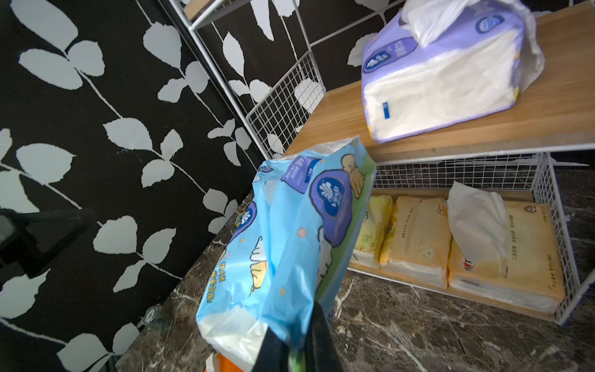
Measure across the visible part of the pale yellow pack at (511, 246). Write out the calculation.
Real size ~ 13.0 cm
Edge pixels: (502, 301), (519, 201)
Size in the image = sqrt((519 - 502)**2 + (301 - 201)**2) = 101 px
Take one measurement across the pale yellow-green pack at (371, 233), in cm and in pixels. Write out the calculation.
Real size ~ 12.4 cm
Edge pixels: (364, 265), (381, 195)
Size in the image = sqrt((381 - 364)**2 + (265 - 195)**2) = 72 px
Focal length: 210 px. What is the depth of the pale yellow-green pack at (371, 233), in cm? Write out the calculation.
Distance = focal length * real size / size in the image = 210 * 12.4 / 72 = 36.2 cm
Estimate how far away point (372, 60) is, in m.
0.178
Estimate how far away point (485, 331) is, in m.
0.265
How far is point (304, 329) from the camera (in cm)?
7.0
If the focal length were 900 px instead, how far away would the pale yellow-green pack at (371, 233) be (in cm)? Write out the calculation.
Distance = focal length * real size / size in the image = 900 * 12.4 / 72 = 155.0 cm
